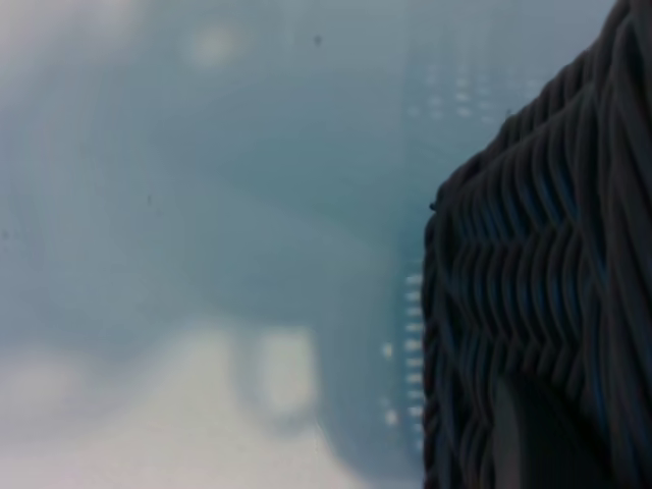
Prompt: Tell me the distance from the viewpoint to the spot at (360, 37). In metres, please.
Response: 0.179 m

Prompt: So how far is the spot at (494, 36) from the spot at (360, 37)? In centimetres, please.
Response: 5.0 cm

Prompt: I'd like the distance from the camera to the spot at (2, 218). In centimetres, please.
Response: 15.5 cm

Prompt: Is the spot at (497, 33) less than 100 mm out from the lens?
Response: no

